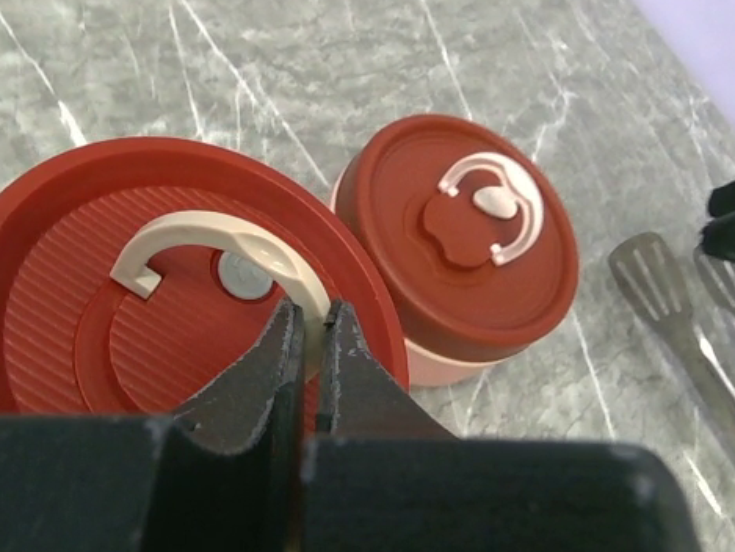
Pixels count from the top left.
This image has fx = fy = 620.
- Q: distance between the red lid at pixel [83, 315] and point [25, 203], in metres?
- 0.030 metres.
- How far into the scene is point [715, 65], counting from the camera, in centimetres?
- 68.2 centimetres.
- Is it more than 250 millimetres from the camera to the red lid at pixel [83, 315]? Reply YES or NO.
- NO.
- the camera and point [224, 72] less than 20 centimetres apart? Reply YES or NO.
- NO.
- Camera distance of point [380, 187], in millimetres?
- 257 millimetres.
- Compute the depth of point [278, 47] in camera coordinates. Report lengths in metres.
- 0.359 metres.
